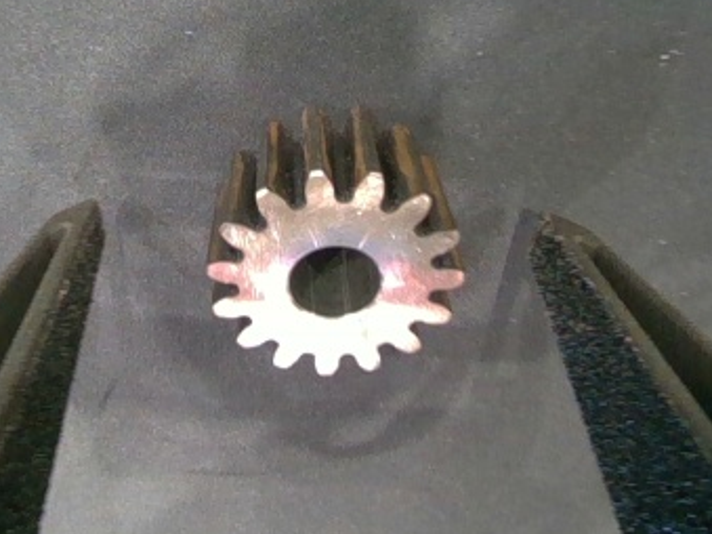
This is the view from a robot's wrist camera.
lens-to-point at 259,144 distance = 125 millimeters
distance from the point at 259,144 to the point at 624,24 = 65 millimeters
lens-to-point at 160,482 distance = 181 millimeters
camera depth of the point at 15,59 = 110 millimeters
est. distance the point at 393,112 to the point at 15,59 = 67 millimeters
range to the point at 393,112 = 124 millimeters
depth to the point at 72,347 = 101 millimeters
